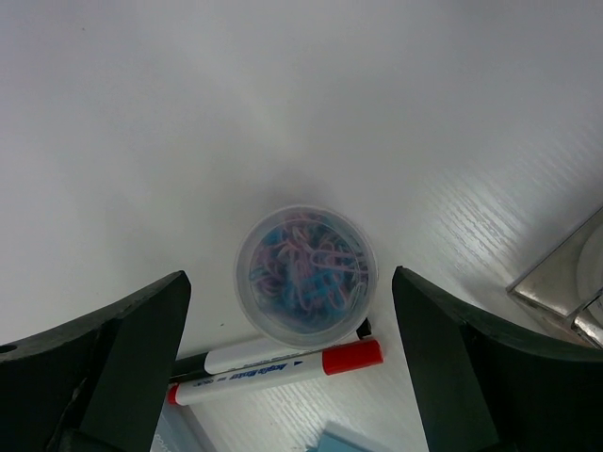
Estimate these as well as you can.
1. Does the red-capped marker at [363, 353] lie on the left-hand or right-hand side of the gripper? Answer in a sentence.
Measured against the claw, the red-capped marker at [363, 353] lies right.
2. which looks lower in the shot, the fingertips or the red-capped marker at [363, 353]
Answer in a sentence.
In the shot, the red-capped marker at [363, 353] appears lower than the fingertips.
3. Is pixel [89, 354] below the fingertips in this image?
Yes.
